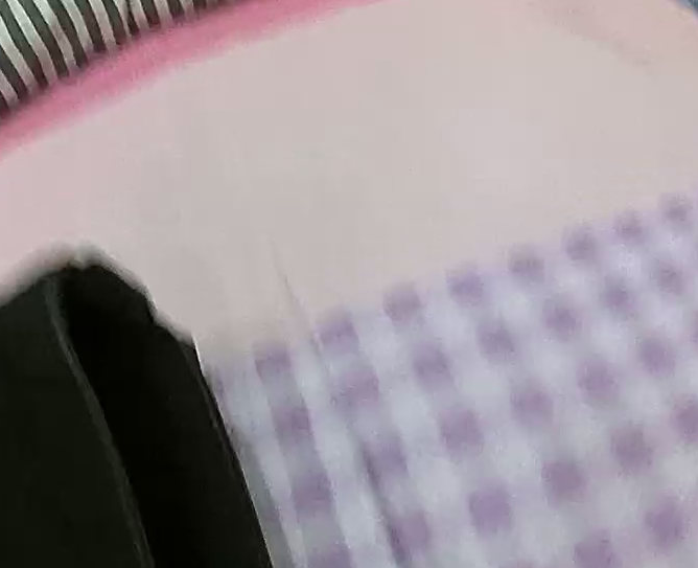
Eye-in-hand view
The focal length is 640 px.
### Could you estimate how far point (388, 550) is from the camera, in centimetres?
~17.0 cm

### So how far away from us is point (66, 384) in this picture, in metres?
~0.126 m

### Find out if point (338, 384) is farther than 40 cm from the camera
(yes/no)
no

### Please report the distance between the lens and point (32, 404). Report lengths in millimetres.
~129 mm

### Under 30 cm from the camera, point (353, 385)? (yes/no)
yes

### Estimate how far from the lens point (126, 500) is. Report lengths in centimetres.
~12.0 cm

